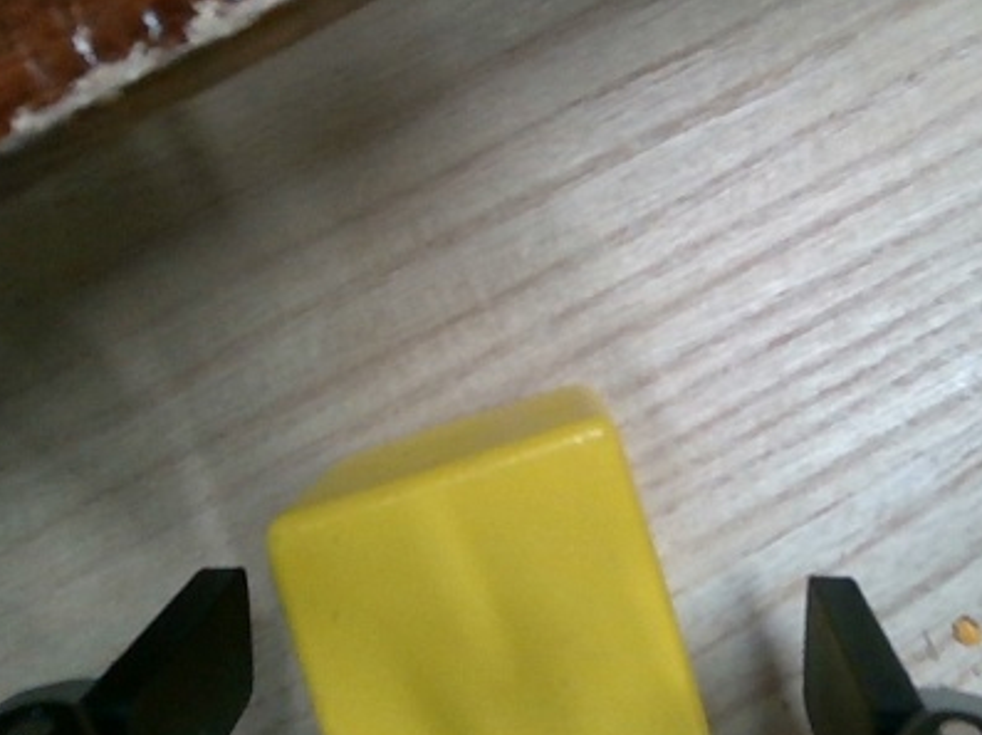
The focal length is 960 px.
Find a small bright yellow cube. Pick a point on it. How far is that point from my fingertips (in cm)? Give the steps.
Where the fingertips would meet: at (536, 600), depth ≈ 16.4 cm
Small bright yellow cube: at (471, 580), depth ≈ 12.6 cm
Forward = object depth - fingertip depth = 12.6 - 16.4 = -3.8 cm
Right of the fingertips ≈ -0.6 cm
Down from the fingertips ≈ -1.6 cm
Straight-line distance = √(forward² + right² + down²) = √((-3.8)² + (-0.6)² + (-1.6)²) = 4.2 cm
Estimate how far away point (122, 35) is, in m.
0.088
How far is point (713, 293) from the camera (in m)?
0.179
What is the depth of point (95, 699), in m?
0.114
